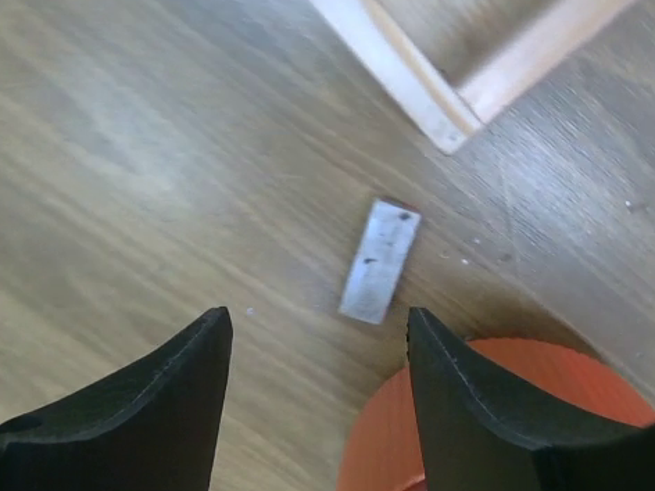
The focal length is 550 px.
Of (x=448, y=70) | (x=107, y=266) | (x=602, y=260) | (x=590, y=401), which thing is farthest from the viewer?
(x=107, y=266)

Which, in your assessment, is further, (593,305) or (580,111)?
(593,305)

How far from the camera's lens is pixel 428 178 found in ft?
0.768

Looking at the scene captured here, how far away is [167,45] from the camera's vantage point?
22.8 cm

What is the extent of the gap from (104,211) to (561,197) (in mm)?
205

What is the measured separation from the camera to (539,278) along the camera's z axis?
0.243m

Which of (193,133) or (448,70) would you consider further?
(193,133)

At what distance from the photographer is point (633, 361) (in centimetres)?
25.0

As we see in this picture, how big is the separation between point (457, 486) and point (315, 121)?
0.566 feet

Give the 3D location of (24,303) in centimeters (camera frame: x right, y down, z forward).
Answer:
(-15.1, 2.9, 27.3)

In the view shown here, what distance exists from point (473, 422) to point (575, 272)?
0.187 m

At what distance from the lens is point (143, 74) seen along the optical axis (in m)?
0.233

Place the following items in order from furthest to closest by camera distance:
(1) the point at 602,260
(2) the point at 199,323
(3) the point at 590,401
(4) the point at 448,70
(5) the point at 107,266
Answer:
(5) the point at 107,266 > (1) the point at 602,260 > (4) the point at 448,70 > (3) the point at 590,401 > (2) the point at 199,323

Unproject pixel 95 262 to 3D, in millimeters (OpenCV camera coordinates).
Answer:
(-111, 8, 262)

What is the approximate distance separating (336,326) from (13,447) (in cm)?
21.2

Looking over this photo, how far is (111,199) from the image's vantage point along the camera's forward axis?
9.91 inches

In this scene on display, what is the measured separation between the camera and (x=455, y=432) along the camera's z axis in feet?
0.290

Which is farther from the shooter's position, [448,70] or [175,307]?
[175,307]

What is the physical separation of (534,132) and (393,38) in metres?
0.087

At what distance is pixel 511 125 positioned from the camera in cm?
22.4

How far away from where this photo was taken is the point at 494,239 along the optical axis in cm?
23.9

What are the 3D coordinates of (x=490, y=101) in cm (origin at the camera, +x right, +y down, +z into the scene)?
(5.2, -4.6, 17.3)

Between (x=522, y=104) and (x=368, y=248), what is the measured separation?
8.7 cm
